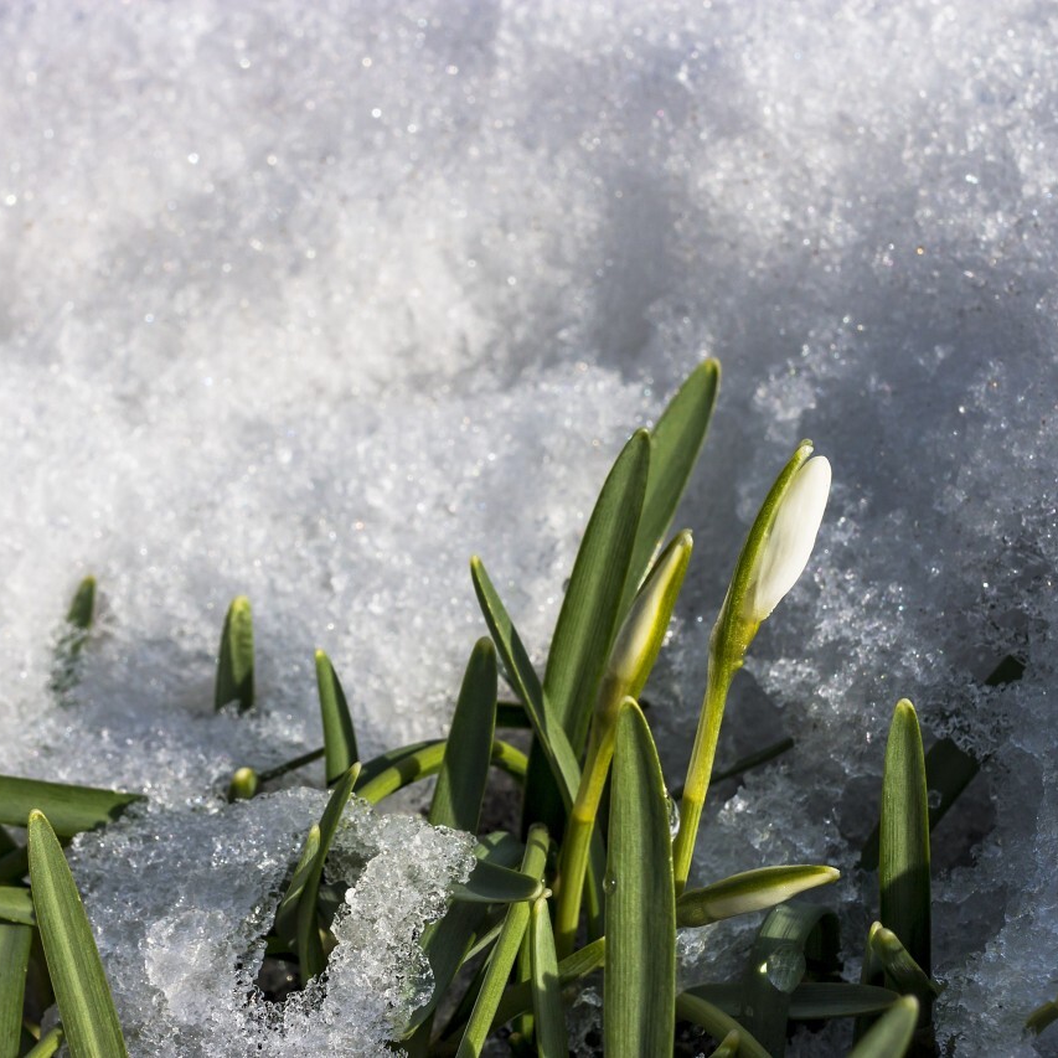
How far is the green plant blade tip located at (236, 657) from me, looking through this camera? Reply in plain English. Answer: The camera sees the green plant blade tip located at (236, 657) at a depth of 0.255 m.
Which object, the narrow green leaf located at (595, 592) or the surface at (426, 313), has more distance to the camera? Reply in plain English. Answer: Of the narrow green leaf located at (595, 592) and the surface at (426, 313), the one sitting further away is the surface at (426, 313).
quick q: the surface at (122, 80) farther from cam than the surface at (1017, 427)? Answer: Yes.
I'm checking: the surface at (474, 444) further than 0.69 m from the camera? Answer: No.
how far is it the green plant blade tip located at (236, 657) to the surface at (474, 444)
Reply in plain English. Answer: A string stretched from the green plant blade tip located at (236, 657) to the surface at (474, 444) would measure 0.050 m.
